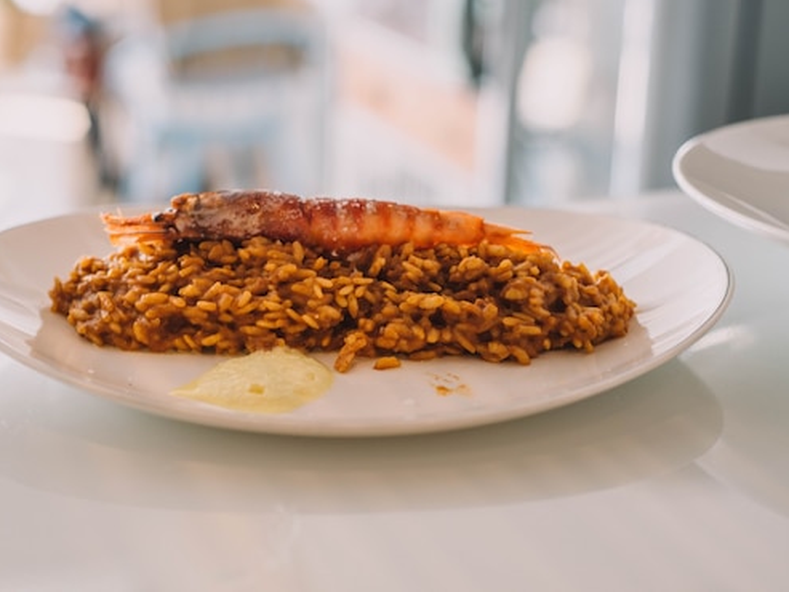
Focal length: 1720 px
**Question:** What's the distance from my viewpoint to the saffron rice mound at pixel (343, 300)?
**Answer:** Somewhere near 60.1 cm.

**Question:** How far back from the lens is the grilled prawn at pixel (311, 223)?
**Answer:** About 63.0 cm from the camera.

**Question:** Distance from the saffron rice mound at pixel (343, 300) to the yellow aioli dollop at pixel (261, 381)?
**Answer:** roughly 4.7 cm

